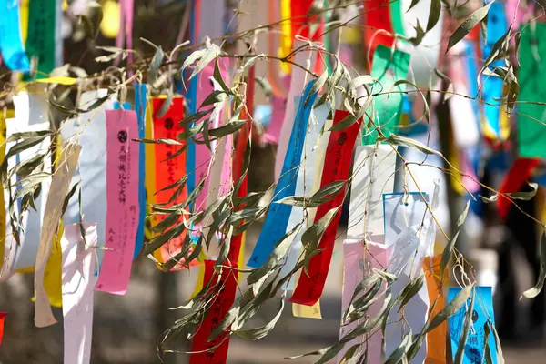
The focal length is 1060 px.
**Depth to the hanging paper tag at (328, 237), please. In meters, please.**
1.5 meters.

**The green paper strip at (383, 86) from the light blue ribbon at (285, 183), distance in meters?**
0.3 meters.

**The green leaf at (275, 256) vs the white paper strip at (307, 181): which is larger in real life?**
The white paper strip.

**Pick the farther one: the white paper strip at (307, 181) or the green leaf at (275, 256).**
The white paper strip.

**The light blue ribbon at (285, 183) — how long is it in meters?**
0.3 meters.

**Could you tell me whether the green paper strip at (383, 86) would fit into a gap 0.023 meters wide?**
No.

